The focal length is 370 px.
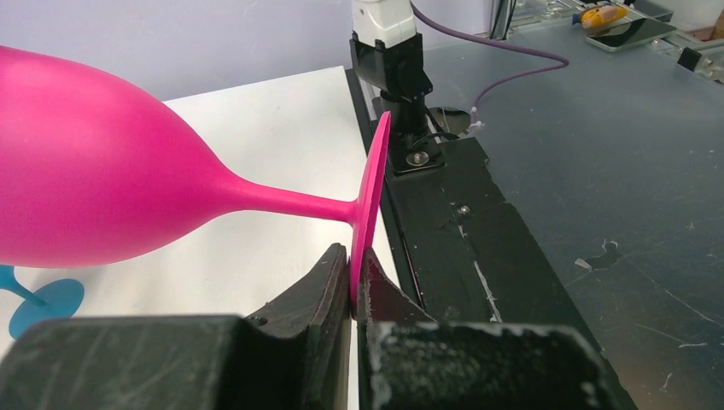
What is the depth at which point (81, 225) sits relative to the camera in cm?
12.0

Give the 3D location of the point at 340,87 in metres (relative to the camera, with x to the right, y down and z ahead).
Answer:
(-0.049, -0.224, 0.681)

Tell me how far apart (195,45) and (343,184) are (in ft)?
1.52

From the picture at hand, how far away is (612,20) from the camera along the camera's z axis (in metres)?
0.70

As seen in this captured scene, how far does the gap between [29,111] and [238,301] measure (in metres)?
0.30

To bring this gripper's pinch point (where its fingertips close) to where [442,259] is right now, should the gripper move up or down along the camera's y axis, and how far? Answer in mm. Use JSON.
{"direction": "down", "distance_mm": 36}

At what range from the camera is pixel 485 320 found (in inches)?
13.23

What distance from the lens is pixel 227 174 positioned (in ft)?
0.46

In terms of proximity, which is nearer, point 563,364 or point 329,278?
point 563,364

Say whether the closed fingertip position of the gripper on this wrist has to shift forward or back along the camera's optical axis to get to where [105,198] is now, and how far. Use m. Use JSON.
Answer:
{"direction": "back", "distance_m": 0.031}

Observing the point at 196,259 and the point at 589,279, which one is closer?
the point at 589,279

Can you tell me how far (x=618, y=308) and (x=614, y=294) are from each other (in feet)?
0.05

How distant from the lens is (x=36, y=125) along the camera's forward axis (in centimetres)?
11.1

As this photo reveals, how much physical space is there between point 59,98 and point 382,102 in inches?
16.45

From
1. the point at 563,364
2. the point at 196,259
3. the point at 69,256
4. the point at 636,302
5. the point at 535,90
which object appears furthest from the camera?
the point at 535,90

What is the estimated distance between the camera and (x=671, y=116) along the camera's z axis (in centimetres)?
50.7

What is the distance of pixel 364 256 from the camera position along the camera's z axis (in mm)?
120

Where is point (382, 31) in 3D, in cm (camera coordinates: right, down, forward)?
(1.6, -19.1, 39.6)

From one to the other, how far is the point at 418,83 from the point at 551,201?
0.686 ft

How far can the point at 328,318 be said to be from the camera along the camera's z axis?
0.08 m

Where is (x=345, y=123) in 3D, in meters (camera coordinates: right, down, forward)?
(-0.035, -0.137, 0.593)

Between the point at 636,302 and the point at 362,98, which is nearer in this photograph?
the point at 636,302

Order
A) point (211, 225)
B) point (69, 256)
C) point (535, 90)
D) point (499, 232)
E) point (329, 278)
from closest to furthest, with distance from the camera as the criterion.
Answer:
1. point (329, 278)
2. point (69, 256)
3. point (499, 232)
4. point (211, 225)
5. point (535, 90)

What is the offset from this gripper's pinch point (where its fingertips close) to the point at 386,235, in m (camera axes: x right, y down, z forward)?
(0.027, 0.013, 0.274)

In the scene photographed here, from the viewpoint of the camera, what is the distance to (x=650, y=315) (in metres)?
0.32

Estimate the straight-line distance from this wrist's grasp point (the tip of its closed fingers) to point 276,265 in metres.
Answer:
0.28

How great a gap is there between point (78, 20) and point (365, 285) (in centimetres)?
83.5
